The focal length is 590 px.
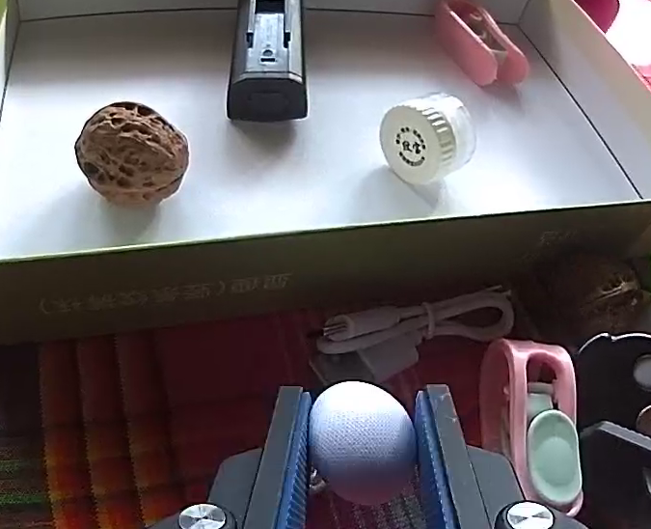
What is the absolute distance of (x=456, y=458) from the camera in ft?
0.304

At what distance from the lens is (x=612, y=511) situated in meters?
0.128

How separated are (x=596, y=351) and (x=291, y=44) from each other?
0.448 ft

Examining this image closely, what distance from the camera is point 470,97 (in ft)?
0.751

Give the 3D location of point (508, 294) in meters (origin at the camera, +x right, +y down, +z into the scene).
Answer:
(0.052, 0.009, 0.165)

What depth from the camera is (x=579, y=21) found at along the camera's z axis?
9.28 inches

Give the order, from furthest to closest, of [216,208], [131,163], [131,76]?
1. [131,76]
2. [216,208]
3. [131,163]

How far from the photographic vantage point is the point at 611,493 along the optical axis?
12.8cm

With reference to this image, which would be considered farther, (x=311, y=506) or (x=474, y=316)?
(x=474, y=316)

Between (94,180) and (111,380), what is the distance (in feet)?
0.173

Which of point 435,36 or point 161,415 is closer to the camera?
point 161,415

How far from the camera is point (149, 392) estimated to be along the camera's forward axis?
137 mm

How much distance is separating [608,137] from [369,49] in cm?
10.9

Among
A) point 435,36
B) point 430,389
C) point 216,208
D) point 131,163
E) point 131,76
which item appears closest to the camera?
point 430,389

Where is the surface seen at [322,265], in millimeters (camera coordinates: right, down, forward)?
(-1, 0, 140)

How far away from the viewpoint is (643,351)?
0.141 metres

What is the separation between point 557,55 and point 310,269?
18.7 centimetres

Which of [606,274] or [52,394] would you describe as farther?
[606,274]

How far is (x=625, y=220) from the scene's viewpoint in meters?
0.167

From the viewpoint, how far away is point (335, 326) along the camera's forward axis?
141 mm

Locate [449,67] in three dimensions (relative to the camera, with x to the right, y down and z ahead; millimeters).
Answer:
(52, -83, 238)

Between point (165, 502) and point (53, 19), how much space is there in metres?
0.186

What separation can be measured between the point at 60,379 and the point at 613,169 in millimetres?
217
